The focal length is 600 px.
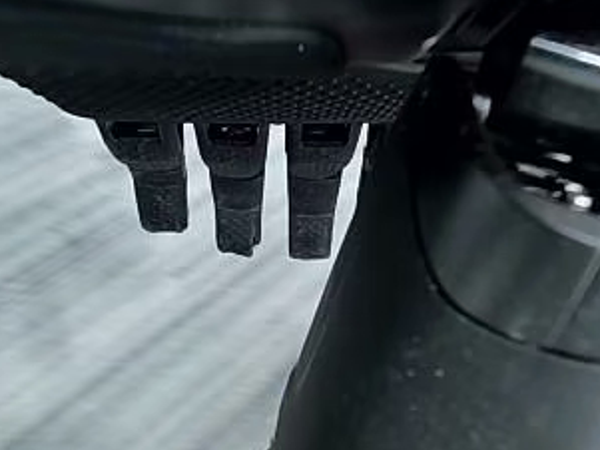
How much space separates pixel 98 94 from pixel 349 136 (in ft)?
0.156

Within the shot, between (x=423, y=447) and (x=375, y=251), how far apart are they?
0.86 inches

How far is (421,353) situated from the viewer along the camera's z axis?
6.1 centimetres

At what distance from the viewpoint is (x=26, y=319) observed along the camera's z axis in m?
0.576

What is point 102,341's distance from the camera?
2.013ft

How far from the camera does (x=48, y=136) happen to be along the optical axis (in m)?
0.613

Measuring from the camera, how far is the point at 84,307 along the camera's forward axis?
607 mm

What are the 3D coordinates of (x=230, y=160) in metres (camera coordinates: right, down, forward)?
(-0.016, -0.015, 0.138)

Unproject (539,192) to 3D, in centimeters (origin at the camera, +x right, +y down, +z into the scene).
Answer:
(2.1, -0.3, 5.4)

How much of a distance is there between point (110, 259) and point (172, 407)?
17.0cm

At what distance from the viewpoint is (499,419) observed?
6.2cm

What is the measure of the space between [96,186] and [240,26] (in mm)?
614

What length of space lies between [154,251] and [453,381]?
0.623 meters

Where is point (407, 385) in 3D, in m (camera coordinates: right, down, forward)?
(0.011, 0.017, 0.063)

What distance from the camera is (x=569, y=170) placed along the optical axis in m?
0.061

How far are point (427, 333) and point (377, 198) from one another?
0.015m

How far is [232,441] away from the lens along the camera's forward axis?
0.679 meters

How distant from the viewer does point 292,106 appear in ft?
0.285
